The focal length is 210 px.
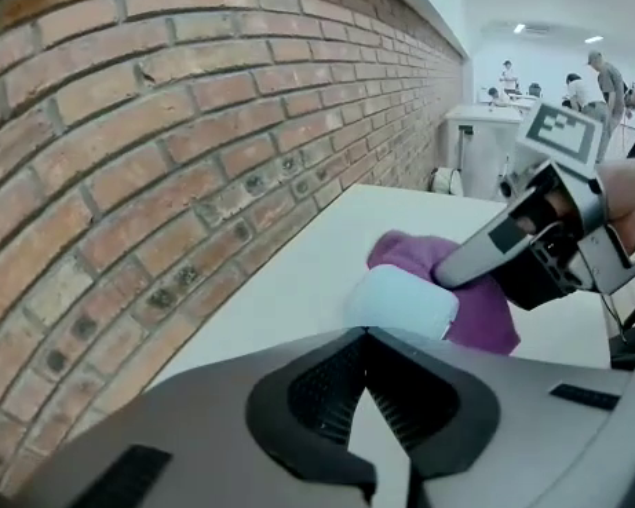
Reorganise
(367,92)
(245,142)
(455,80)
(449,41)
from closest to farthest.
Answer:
(245,142) < (367,92) < (449,41) < (455,80)

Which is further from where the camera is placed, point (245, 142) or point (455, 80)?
point (455, 80)

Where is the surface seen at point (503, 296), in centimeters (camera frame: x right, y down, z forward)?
(15.4, 4.2, 13.4)

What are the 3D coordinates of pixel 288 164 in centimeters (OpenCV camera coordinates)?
(-6.7, -19.1, 43.0)

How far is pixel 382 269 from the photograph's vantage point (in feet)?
0.448

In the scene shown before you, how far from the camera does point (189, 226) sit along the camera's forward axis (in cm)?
32.0

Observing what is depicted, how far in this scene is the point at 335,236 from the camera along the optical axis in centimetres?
46.5

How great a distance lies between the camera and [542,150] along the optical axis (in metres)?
0.082

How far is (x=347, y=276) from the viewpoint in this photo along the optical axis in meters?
0.379

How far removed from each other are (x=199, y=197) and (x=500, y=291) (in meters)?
0.410

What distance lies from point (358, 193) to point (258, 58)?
0.411 meters

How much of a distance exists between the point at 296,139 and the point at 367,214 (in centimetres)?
24.0

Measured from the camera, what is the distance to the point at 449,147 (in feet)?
4.880

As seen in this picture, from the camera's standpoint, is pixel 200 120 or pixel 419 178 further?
pixel 419 178

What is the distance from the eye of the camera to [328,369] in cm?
8.1

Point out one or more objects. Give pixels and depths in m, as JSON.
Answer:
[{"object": "cloth", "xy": [467, 289], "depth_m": 0.138}]

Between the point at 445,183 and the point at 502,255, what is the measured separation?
155.9 centimetres

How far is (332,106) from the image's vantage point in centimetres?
46.9
